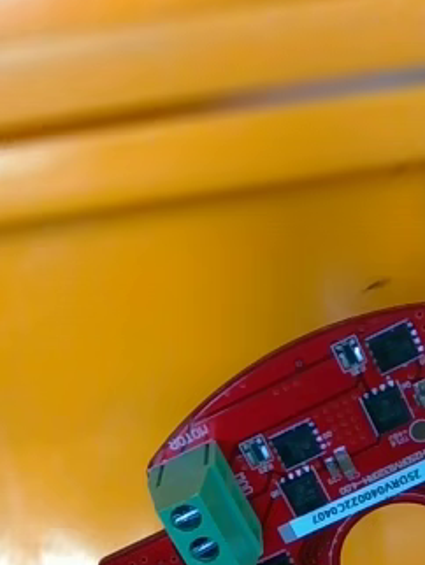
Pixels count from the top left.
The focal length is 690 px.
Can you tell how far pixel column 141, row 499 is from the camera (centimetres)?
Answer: 23.7 centimetres.
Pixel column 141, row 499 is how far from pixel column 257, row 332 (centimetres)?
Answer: 7.2 centimetres.
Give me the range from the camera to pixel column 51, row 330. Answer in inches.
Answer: 8.5 inches.
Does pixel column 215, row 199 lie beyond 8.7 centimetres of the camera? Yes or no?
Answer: Yes.
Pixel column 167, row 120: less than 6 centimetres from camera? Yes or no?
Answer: No.
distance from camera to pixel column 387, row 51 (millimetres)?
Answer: 143 millimetres.
